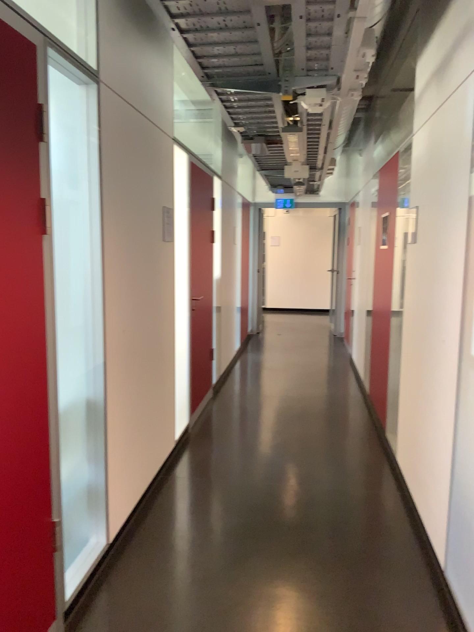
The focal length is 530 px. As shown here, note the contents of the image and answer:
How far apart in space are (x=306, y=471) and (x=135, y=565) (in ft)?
4.50

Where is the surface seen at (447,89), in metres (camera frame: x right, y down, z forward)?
(0.94, -1.01, 2.37)

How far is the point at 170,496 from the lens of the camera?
10.1 ft

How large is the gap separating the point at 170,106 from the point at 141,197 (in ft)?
3.14

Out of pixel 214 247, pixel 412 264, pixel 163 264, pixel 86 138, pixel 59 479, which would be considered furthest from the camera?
pixel 214 247

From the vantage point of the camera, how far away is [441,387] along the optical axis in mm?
2250

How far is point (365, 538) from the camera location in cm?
265

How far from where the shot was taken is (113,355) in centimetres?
247

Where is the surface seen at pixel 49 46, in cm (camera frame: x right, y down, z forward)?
(-66, -94, 186)

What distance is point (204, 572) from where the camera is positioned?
2.38 meters

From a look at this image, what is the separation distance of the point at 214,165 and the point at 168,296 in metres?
1.80

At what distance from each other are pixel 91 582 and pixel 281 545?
0.90 metres

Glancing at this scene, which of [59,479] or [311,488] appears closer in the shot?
[59,479]

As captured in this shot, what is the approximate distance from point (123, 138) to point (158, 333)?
1.24 meters

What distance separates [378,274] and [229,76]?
214 centimetres

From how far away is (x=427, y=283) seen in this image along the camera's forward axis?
263 cm

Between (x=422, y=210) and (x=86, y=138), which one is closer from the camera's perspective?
(x=86, y=138)

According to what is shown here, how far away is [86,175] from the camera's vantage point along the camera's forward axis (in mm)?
2227

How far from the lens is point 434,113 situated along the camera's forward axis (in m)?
2.58

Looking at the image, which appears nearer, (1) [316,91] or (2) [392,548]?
(2) [392,548]

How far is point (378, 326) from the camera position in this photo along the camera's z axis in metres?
4.18

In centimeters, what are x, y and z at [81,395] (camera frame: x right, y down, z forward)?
(-70, 36, 234)

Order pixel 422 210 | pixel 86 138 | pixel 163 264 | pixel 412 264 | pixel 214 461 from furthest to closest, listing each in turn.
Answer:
pixel 214 461
pixel 163 264
pixel 412 264
pixel 422 210
pixel 86 138
